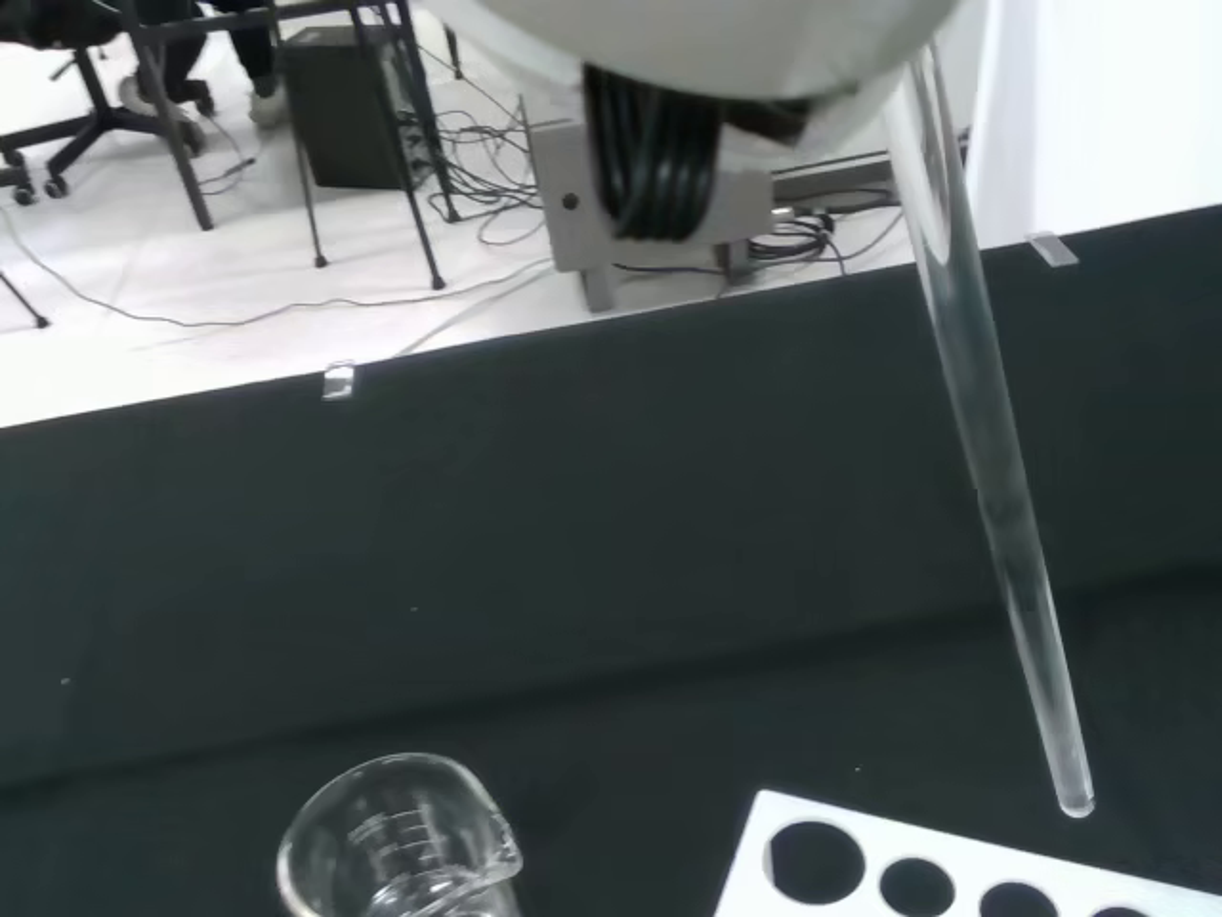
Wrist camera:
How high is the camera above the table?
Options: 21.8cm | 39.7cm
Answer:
39.7cm
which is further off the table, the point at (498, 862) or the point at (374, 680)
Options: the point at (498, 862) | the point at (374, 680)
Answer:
the point at (498, 862)
